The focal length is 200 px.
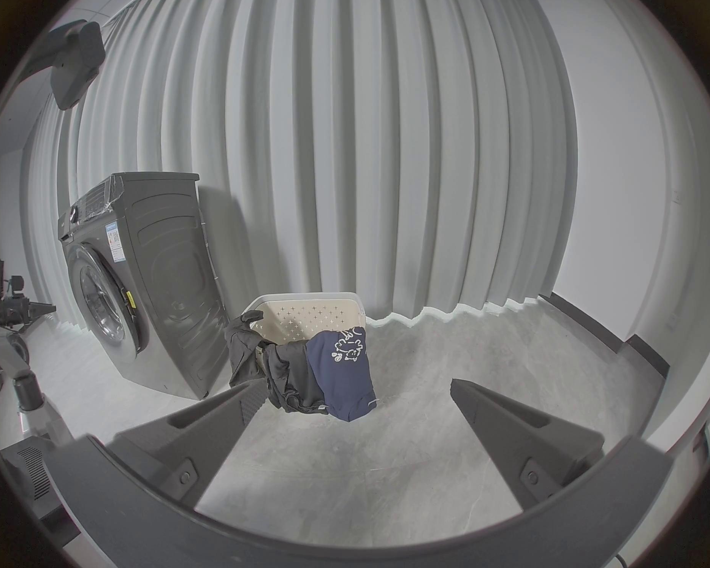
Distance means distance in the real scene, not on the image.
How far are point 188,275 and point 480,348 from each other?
4.355 feet

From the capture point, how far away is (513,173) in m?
0.833

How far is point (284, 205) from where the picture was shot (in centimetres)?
86.6

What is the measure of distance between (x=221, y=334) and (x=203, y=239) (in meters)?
0.437

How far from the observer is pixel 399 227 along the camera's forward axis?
97.1 cm

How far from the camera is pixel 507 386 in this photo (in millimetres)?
640

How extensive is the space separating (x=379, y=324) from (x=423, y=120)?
105.8 centimetres

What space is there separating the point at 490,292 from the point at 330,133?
1291 millimetres

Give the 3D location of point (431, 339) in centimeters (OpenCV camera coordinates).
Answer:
(39.5, 28.8, 96.3)

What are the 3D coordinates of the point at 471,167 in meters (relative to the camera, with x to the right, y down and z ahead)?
(0.568, -0.567, 0.792)

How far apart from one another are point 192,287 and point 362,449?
2.699ft

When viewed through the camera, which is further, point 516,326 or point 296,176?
point 516,326

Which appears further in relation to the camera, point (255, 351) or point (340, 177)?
point (340, 177)

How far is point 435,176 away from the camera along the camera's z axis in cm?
84.9

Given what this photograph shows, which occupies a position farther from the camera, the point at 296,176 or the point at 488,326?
the point at 488,326

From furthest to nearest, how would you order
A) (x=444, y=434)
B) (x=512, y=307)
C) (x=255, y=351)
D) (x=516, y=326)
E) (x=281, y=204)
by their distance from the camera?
(x=512, y=307), (x=516, y=326), (x=281, y=204), (x=444, y=434), (x=255, y=351)

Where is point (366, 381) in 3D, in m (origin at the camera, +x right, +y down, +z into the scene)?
(0.031, 0.253, 0.485)

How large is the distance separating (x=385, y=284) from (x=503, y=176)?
0.875 m

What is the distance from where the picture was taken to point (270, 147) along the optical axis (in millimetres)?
773

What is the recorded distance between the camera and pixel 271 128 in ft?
2.402

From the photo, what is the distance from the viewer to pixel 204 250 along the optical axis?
70.9 centimetres

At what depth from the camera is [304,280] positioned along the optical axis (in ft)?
3.235

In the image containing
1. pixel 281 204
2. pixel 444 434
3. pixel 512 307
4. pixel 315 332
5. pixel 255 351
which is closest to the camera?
pixel 255 351
